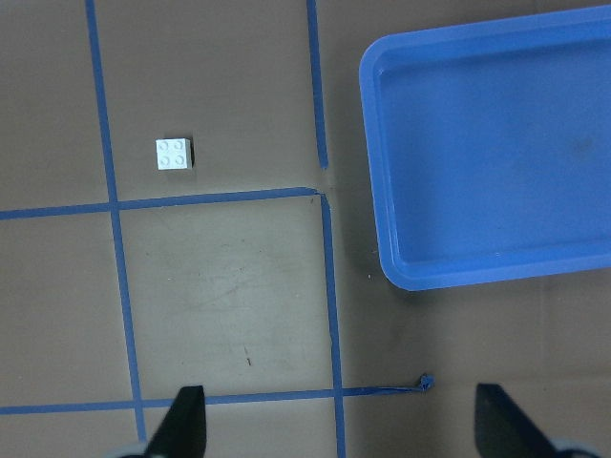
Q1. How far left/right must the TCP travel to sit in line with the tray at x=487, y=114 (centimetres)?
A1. right by 18.0

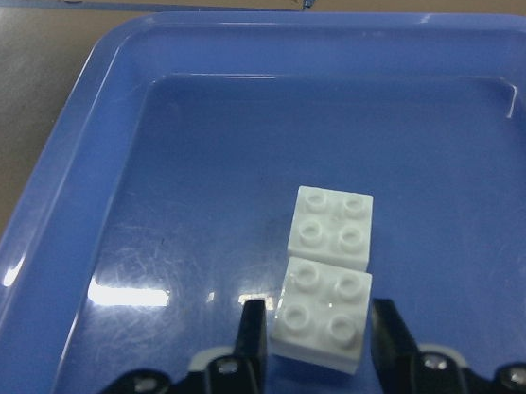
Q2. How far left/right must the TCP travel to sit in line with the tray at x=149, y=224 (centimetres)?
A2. left by 7.5

